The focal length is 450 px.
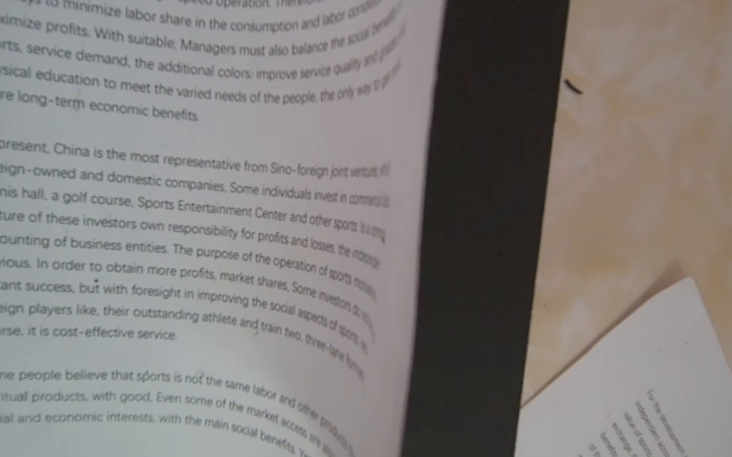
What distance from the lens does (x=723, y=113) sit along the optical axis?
0.182m

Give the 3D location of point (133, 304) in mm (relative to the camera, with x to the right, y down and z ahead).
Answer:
(-72, 22, 136)

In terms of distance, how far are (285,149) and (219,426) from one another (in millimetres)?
88

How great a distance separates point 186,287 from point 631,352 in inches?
6.71

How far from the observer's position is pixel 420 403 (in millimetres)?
162

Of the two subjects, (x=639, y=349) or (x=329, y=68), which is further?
(x=639, y=349)

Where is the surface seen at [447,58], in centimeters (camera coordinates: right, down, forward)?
(2.7, -5.4, 15.3)

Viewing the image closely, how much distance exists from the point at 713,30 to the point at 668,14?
21 mm

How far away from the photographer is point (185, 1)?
0.132m

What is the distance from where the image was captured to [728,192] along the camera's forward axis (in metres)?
0.186

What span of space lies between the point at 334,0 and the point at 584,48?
0.304 ft

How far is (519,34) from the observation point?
0.159 m

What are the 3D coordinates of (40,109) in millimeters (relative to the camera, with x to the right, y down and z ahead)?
(-93, -32, 126)

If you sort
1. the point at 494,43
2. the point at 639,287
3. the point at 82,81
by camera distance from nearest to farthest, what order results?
the point at 82,81 → the point at 494,43 → the point at 639,287

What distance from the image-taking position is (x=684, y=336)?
18.3 cm

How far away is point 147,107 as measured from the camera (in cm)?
13.3

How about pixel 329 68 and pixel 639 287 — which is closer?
pixel 329 68

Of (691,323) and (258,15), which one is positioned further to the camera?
(691,323)

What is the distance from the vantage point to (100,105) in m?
0.130

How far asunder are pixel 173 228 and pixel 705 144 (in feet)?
0.662

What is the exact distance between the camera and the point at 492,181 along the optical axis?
16.1 cm

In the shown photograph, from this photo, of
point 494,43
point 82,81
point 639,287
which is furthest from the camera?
point 639,287

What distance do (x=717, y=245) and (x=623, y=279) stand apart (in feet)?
0.149
